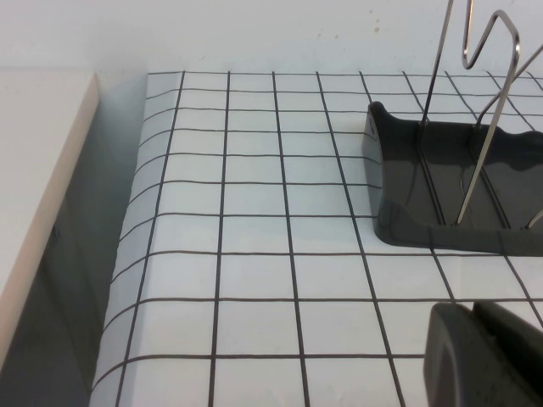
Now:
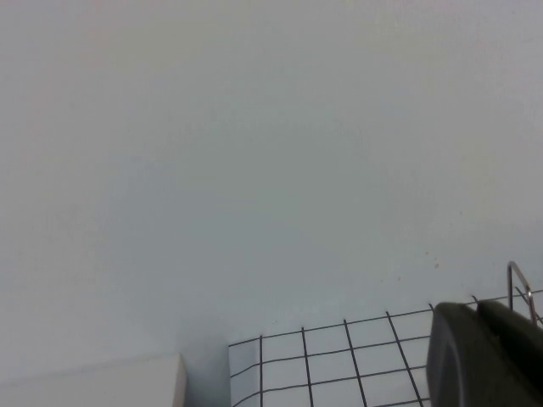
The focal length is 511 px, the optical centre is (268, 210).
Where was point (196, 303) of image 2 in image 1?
[119, 15]
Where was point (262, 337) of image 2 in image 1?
[185, 72]
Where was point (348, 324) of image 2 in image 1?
[276, 75]
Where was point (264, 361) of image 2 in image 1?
[184, 89]
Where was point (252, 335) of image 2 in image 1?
[175, 67]
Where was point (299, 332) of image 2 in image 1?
[225, 74]
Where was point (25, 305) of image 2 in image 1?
out of view
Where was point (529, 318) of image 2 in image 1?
[450, 93]
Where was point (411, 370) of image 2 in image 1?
[329, 114]
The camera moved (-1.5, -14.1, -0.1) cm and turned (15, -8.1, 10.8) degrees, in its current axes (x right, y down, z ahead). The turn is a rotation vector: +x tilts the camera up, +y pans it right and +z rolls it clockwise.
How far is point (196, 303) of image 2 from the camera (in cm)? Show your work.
Same point in image 1: (119, 15)
Lens distortion: small
Corrected for the turn = (119, 15) rotated by (-15, 8.1, -10.8) degrees = (182, 182)
Parallax in y = 182 - 303 = -121 px
Pixels from centre = 182 - 210 = -28 px
Depth = (focal length * move down - pixels from centre * move ahead) / parallax = (511 * (-14.1) - (-28) * (-0.1)) / (-121) = (-7205.1 - 2.8) / (-121) = -7207.9 / (-121) = 59.6 cm
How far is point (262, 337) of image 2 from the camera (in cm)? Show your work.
Same point in image 1: (185, 72)
Lens distortion: small
Corrected for the turn = (185, 72) rotated by (-15, 8.1, -10.8) degrees = (248, 220)
Parallax in y = 220 - 337 = -117 px
Pixels from centre = 220 - 210 = 10 px
Depth = (focal length * move down - pixels from centre * move ahead) / parallax = (511 * (-14.1) - 10 * (-0.1)) / (-117) = (-7205.1 - (-1)) / (-117) = -7204.1 / (-117) = 61.6 cm
